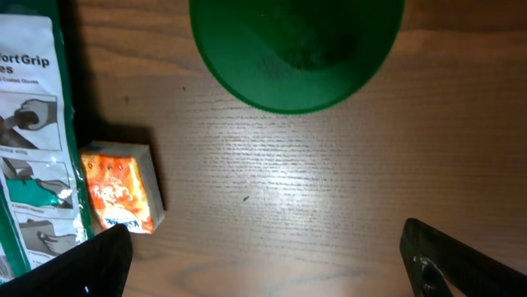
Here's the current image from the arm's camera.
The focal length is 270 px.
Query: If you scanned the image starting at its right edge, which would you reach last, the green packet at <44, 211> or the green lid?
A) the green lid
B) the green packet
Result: B)
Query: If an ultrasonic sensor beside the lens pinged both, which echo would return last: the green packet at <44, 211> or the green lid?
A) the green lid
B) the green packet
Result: B)
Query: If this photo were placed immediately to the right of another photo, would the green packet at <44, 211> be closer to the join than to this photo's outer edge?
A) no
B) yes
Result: B)
